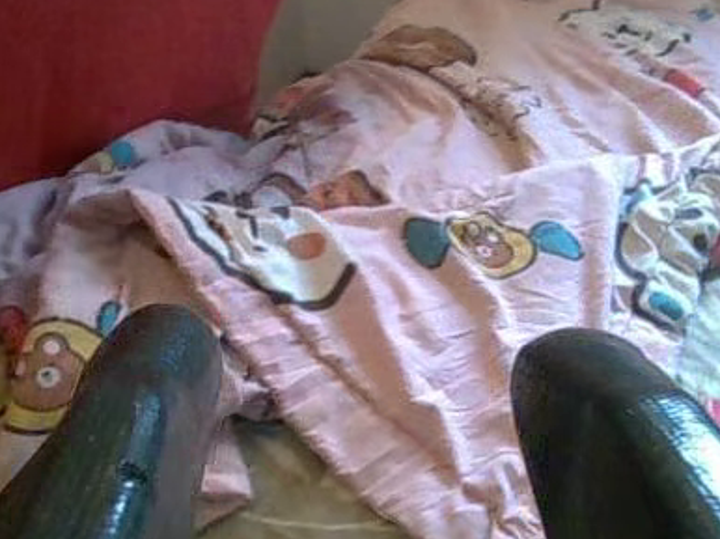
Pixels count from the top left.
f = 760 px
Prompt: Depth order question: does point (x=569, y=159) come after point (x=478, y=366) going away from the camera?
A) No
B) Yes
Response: B

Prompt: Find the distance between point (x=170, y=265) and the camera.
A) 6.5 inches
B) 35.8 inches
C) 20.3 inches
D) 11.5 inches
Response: C

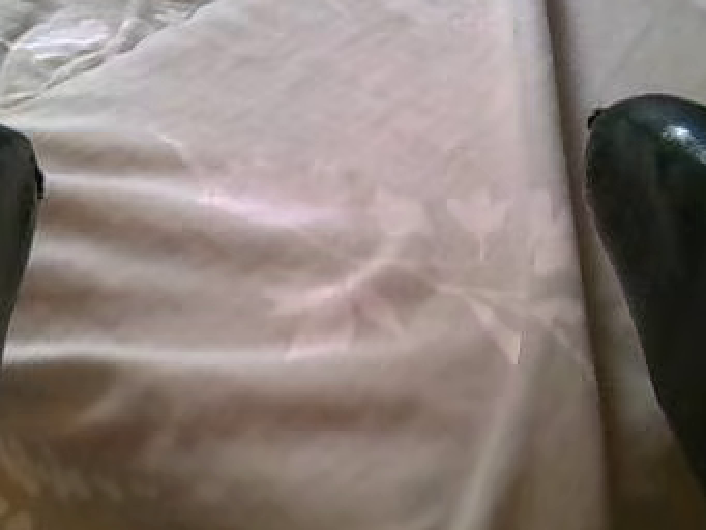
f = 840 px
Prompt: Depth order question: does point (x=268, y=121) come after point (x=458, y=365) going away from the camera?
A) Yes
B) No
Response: A

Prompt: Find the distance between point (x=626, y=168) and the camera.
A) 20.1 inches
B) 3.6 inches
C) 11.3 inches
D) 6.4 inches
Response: B

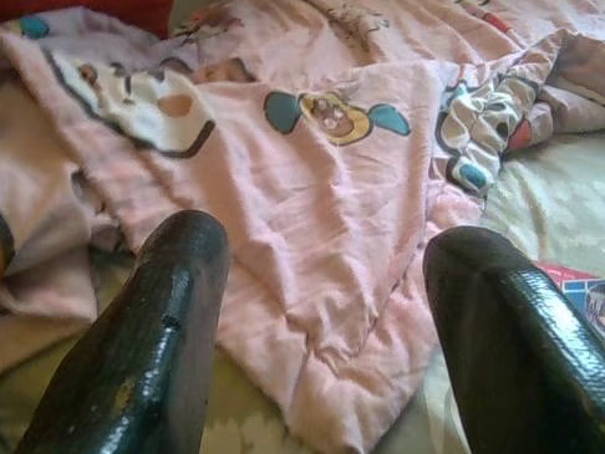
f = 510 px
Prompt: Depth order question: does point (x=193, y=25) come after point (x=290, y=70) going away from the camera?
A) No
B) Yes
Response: B

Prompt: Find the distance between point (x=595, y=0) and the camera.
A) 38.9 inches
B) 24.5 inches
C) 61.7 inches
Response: A

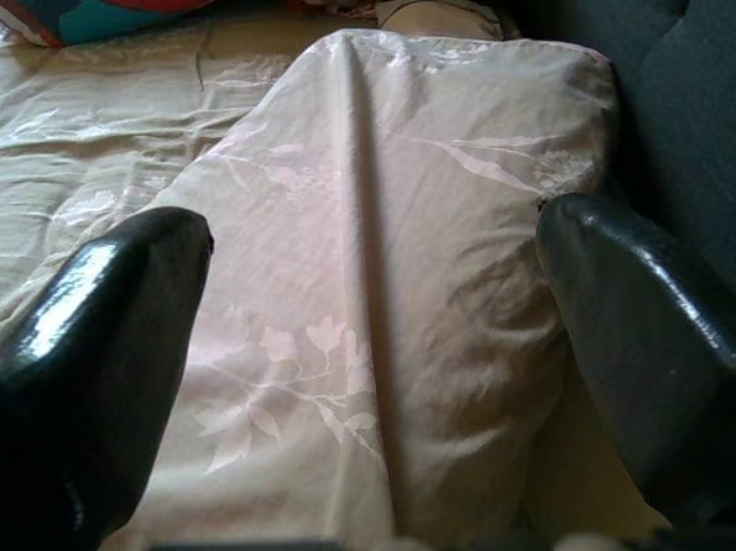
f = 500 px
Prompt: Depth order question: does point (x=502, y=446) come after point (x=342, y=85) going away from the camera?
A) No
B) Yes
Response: A

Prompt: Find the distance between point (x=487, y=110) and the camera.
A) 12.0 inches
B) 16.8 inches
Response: B

